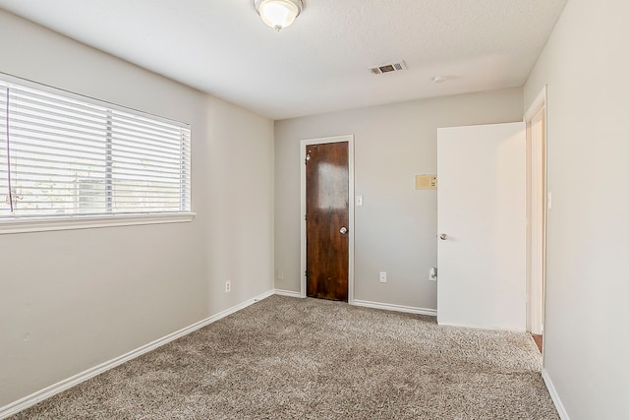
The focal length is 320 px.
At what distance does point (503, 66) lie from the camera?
8.95 feet

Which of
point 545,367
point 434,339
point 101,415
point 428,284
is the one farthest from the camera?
point 428,284

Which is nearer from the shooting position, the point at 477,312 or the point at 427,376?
the point at 427,376

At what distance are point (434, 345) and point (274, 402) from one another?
1533 millimetres

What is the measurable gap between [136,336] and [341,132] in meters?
3.06

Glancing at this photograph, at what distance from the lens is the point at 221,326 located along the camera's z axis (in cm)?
331

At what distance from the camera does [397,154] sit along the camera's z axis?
378 cm

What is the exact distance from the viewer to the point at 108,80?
2459 mm

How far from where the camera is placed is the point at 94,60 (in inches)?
93.5

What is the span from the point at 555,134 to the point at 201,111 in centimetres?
305

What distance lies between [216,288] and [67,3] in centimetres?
268

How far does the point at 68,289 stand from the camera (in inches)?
87.5

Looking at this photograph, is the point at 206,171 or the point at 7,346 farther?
the point at 206,171

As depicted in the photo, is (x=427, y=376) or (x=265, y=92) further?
(x=265, y=92)

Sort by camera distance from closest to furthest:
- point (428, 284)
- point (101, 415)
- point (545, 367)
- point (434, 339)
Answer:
point (101, 415) → point (545, 367) → point (434, 339) → point (428, 284)

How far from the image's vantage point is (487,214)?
10.4 feet

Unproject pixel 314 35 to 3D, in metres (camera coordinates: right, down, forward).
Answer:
(0.00, -1.19, 2.21)

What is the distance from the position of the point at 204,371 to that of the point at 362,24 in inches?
105

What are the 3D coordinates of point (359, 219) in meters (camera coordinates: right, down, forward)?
(0.56, 0.12, 4.00)

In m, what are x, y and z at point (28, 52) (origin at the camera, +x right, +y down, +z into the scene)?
(-1.80, -0.99, 2.02)

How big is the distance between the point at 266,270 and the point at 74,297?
240cm

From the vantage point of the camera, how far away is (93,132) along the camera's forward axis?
2.39 metres

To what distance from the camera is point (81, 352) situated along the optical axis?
7.51 feet
